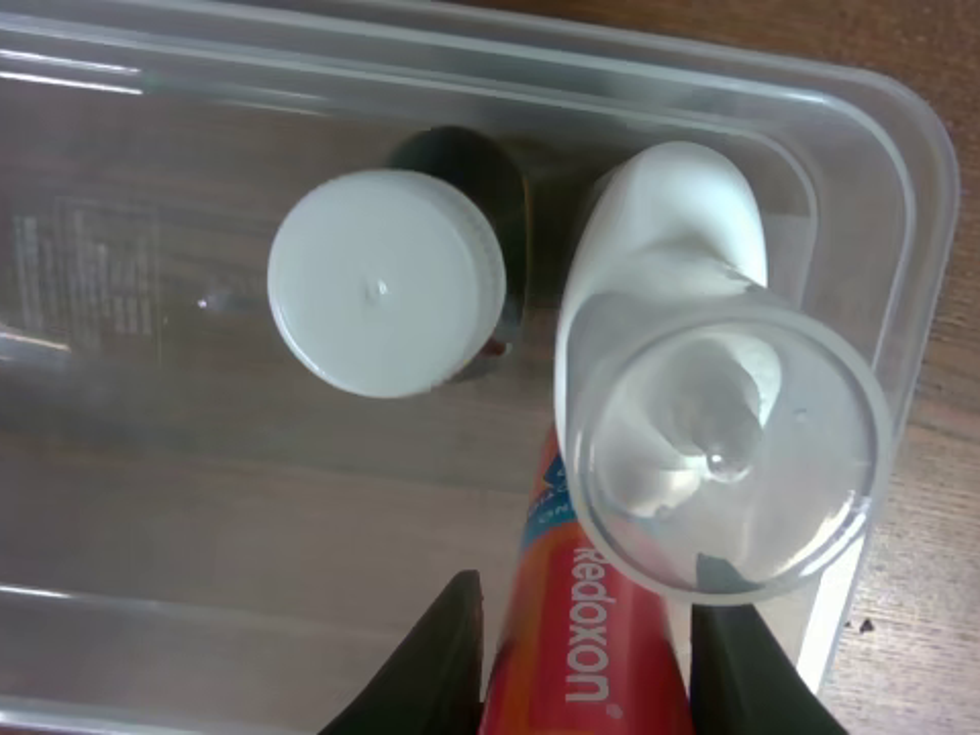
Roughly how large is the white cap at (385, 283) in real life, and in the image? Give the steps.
Actual size: about 3.1 cm
Edge pixels: (270, 295), (502, 272)
Apparent size = sqrt((502 - 270)^2 + (295 - 272)^2) = 233 px
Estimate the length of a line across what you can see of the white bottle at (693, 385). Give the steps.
Actual size: about 2.8 cm
Edge pixels: (569, 467), (801, 315)
Apparent size = sqrt((801 - 569)^2 + (467 - 315)^2) = 277 px
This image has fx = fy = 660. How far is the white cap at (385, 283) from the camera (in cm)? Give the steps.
Distance = focal length * actual size / apparent size = 660 * 3.1 / 233 = 8.8 cm
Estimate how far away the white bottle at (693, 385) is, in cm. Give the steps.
Distance = focal length * actual size / apparent size = 660 * 2.8 / 277 = 6.7 cm
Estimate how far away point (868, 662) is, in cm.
23.7
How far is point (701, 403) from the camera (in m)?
0.067
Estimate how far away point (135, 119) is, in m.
0.191
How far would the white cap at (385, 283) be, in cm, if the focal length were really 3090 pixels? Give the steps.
Distance = focal length * actual size / apparent size = 3090 * 3.1 / 233 = 41.1 cm
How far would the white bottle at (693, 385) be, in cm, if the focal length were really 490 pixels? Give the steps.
Distance = focal length * actual size / apparent size = 490 * 2.8 / 277 = 5.0 cm
